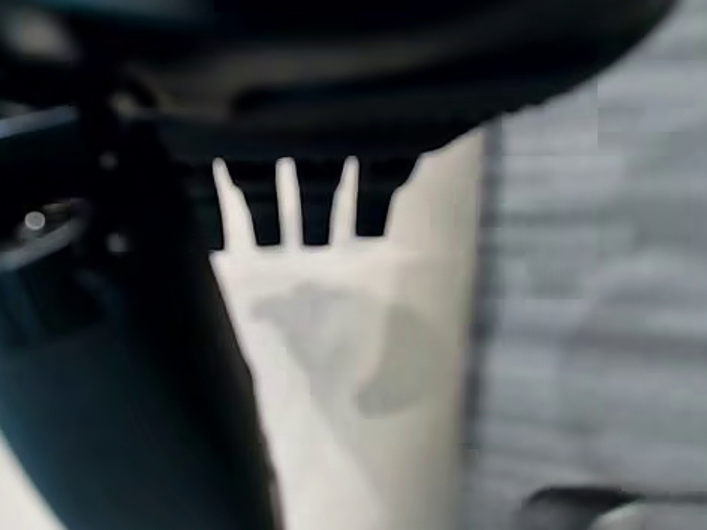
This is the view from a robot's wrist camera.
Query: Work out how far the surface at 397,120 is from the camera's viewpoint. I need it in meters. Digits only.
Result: 0.070
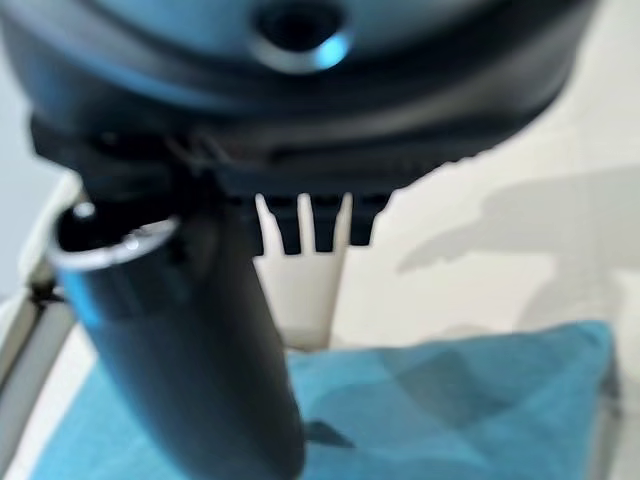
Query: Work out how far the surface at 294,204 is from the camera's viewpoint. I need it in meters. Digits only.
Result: 0.108
